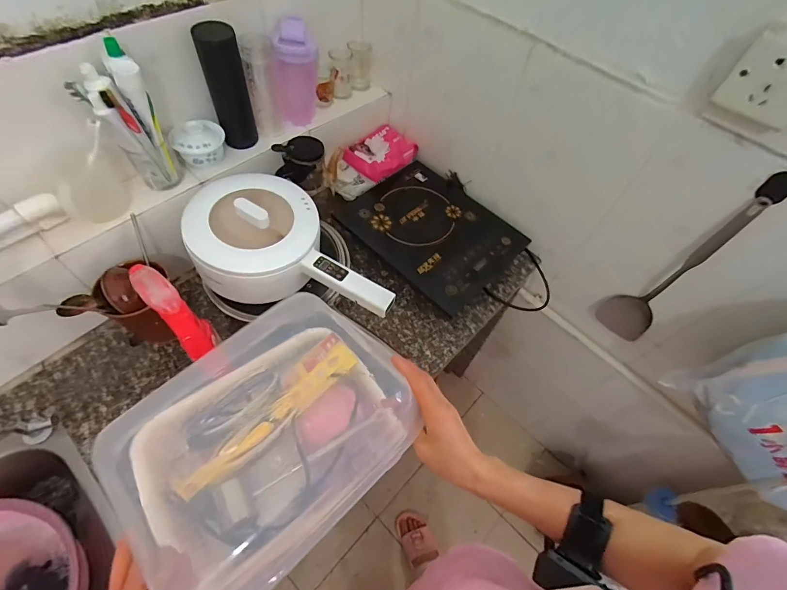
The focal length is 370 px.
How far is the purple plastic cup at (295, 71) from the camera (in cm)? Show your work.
Endpoints: (293, 16), (298, 126)
True size ≈ 22.2 cm
Size in pixels = √((298 - 293)² + (126 - 16)²) = 110 px
Distance = focal length · true size / size in pixels = 370 · 22.2 / 110 = 74.7 cm
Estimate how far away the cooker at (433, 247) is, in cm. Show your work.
Endpoints: (365, 192), (482, 294)
True size ≈ 36.0 cm
Size in pixels = √((482 - 365)² + (294 - 192)²) = 155 px
Distance = focal length · true size / size in pixels = 370 · 36.0 / 155 = 85.9 cm
